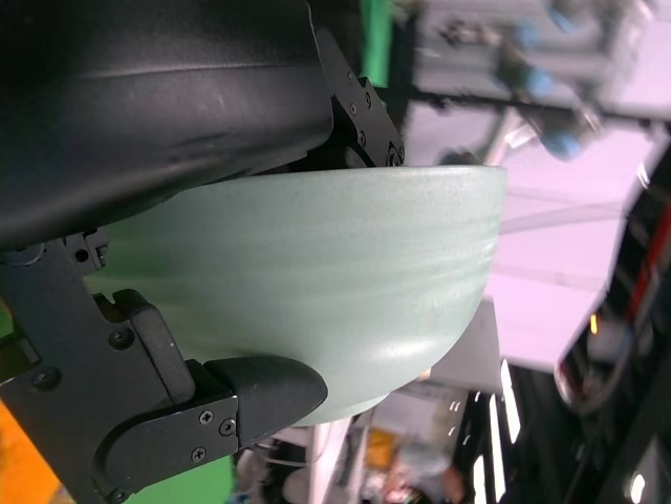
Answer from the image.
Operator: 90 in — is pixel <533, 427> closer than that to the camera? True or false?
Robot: False
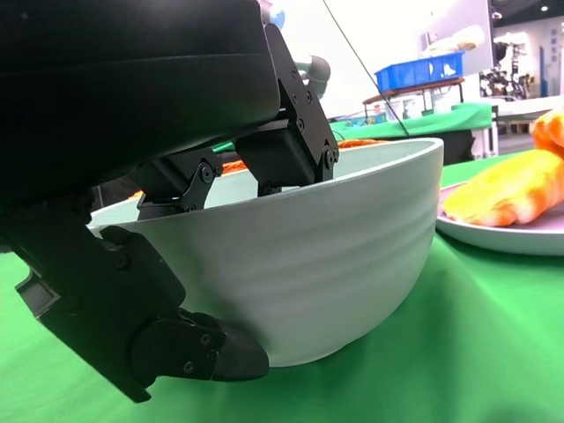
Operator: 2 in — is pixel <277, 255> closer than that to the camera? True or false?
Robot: False
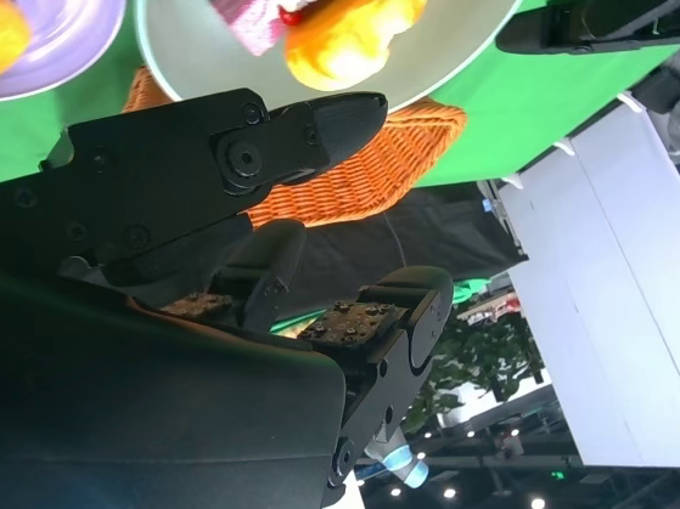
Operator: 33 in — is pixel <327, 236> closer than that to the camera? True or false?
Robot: False
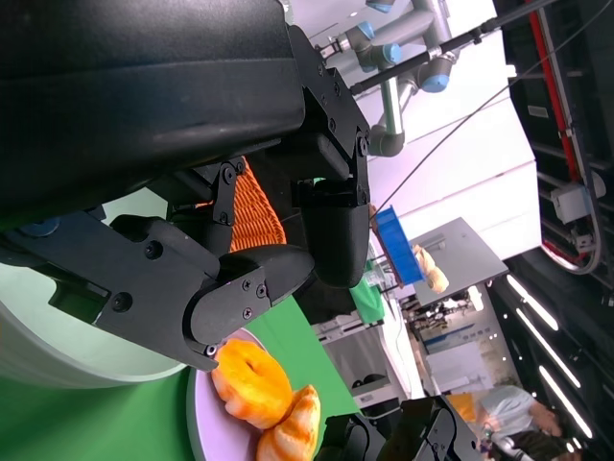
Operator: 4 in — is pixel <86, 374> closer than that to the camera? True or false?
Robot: False
